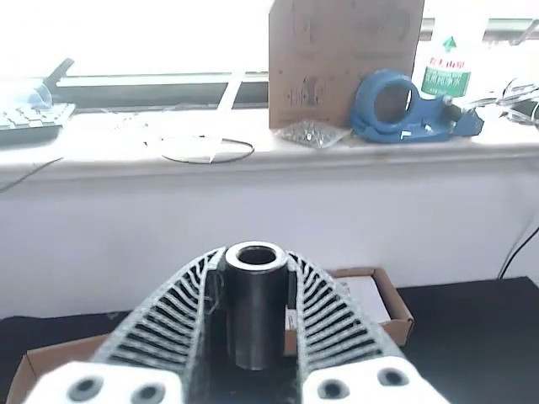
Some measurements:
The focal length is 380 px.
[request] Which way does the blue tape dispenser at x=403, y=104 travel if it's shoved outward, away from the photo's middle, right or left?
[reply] Right.
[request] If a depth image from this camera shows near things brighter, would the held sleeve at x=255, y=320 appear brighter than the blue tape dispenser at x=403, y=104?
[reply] Yes.
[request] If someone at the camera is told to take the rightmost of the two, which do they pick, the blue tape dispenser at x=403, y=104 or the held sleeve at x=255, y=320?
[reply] The blue tape dispenser.
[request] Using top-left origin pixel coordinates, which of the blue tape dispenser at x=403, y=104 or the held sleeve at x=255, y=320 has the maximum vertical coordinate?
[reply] The held sleeve.
